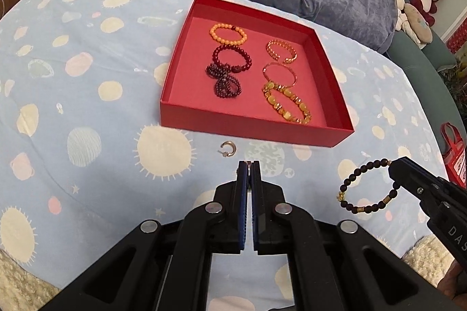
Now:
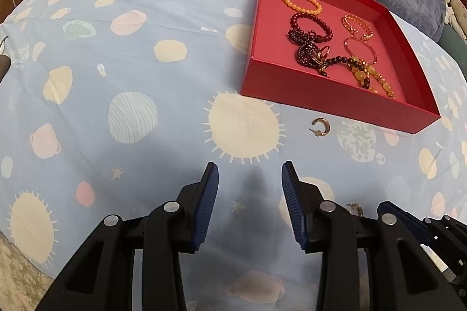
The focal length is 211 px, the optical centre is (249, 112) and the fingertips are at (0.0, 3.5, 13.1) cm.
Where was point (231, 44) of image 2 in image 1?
[157, 82]
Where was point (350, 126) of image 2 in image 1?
[257, 146]
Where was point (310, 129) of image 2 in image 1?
[218, 151]
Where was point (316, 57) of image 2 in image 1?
[232, 87]
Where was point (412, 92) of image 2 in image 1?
[330, 110]
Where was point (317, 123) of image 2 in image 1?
[225, 146]
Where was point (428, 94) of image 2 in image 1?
[344, 112]
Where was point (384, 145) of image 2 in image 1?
[294, 161]
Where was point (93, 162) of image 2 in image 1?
[59, 182]
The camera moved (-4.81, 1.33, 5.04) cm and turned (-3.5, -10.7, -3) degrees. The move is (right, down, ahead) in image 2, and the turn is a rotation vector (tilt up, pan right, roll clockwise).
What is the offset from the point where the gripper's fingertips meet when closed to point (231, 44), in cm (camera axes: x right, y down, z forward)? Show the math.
Same point in image 1: (157, 82)
Lens distortion: too large to triangulate
Depth by eye ≈ 21.7 cm
Right of the camera ≈ -1.9 cm
Down from the camera ≈ -7.4 cm
From the fingertips = (right, down, depth) - fingertips = (-1.9, -7.4, 21.7) - (0.0, 3.5, 13.1) = (-1.9, -10.9, 8.6) cm
Between the fingers? no
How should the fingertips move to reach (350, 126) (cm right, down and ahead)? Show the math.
Same point in image 1: (257, 146)
Lens distortion: too large to triangulate
Depth by eye ≈ 19.8 cm
Right of the camera ≈ 10.4 cm
Down from the camera ≈ 1.4 cm
From the fingertips = (right, down, depth) - fingertips = (10.4, 1.4, 19.8) - (0.0, 3.5, 13.1) = (10.4, -2.1, 6.7) cm
Between the fingers? no
